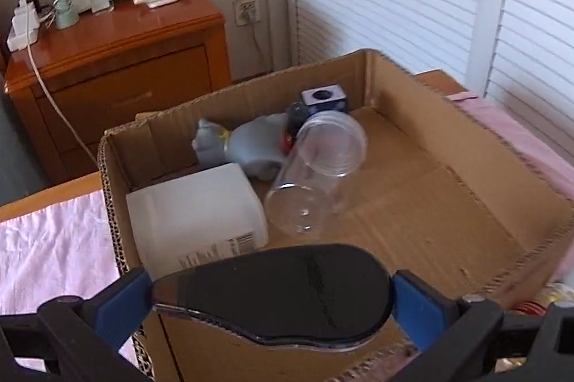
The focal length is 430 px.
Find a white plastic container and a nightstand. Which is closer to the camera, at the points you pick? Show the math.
White plastic container: pixel (195, 219), depth ≈ 26.3 cm
Nightstand: pixel (128, 60), depth ≈ 80.9 cm
Depths: 26.3 < 80.9
Closer: white plastic container
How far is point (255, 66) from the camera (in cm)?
142.6
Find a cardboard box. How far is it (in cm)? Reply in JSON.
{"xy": [442, 201], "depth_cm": 30.4}
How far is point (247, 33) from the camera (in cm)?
133.9
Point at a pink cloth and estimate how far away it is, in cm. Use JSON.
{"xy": [27, 260], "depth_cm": 31.3}
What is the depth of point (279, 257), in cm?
14.7
